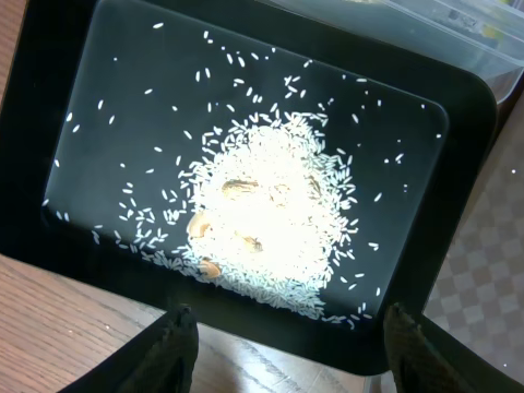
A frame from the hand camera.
Is the fingertip distance to the black tray at x=414, y=82 shorter than 0.12 meters? Answer yes or no.
No
